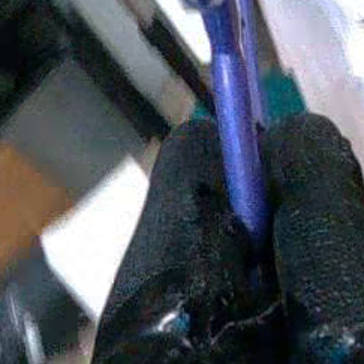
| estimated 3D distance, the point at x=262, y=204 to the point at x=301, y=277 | 0.5 in. |
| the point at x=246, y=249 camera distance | 2.8 in. |
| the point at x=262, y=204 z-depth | 2.9 in. |
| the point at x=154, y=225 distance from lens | 2.8 in. |
